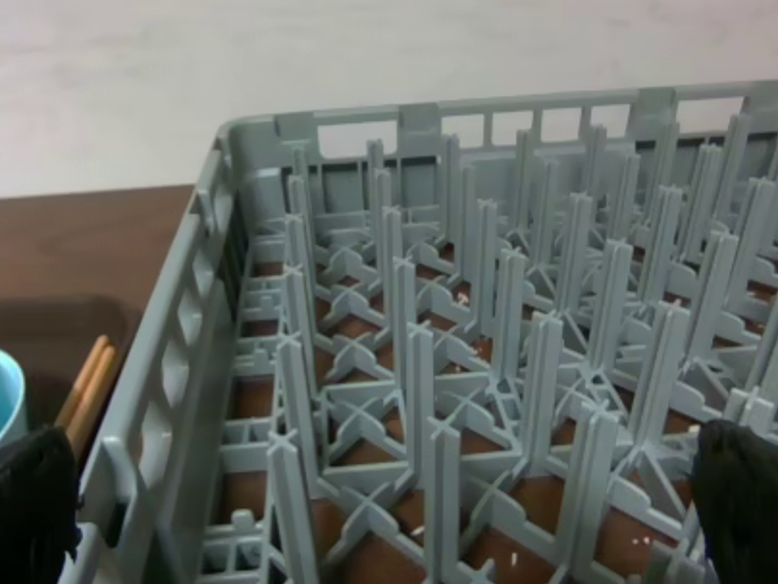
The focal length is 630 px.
Query: Looking at this image, is the grey rack seen at (x=461, y=318) placed to the right or the left of the brown tray seen at (x=45, y=330)?
Result: Right.
Query: In the direction the gripper is pointing, would moving 200 mm leave the fingertips short of the grey rack seen at (x=461, y=318)?
Result: Yes.
Query: Is advancing the gripper 100 mm too little to take its fingertips up to the brown tray seen at (x=45, y=330)?
Result: Yes.
